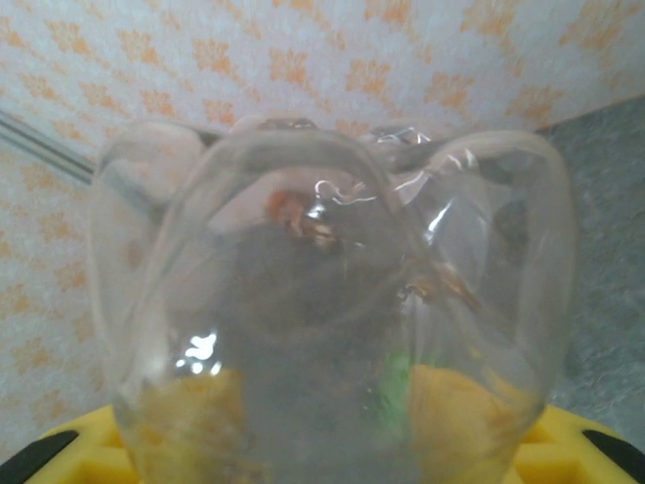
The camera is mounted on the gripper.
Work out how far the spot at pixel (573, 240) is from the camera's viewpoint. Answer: 37.4cm
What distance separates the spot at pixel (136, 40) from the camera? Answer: 47.3cm
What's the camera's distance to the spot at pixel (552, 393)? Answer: 33.1cm
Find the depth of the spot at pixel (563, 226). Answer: 38.4cm
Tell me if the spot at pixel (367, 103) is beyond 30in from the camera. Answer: no
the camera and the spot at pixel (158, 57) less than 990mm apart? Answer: yes
